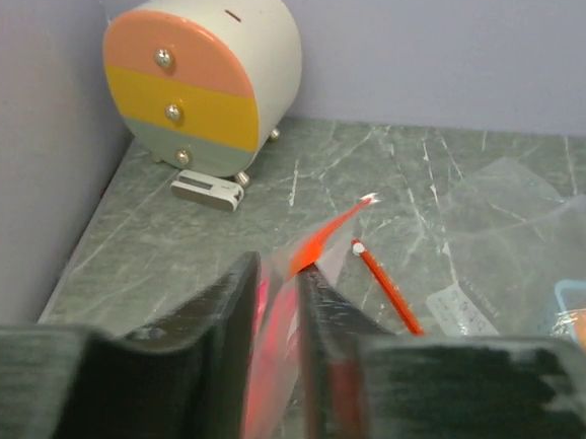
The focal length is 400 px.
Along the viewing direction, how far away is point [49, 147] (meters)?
Point [49, 147] sits about 0.506m away.

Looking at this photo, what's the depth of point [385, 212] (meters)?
0.595m, roughly.

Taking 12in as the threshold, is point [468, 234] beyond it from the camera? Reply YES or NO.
YES

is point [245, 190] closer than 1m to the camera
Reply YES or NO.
YES

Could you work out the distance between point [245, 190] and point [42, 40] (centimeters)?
I'd say 32.3cm.

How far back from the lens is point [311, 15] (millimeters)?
The depth is 597mm.

